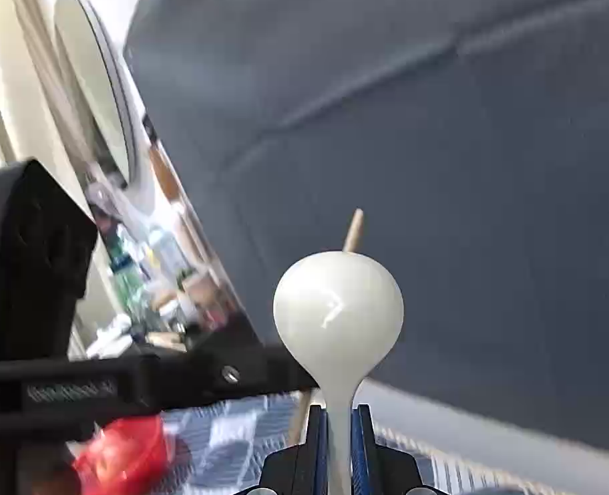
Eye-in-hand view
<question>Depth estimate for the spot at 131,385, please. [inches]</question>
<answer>Looks like 4.2 in.</answer>
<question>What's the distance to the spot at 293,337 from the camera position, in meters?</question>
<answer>That's 0.128 m.</answer>
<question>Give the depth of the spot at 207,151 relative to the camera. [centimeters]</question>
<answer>Around 54.1 cm.</answer>
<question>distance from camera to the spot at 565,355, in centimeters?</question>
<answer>The spot at 565,355 sits about 23.5 cm away.</answer>
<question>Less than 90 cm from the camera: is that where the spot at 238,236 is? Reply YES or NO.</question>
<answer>YES</answer>
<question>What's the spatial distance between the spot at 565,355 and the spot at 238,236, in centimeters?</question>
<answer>Looks like 46.0 cm.</answer>
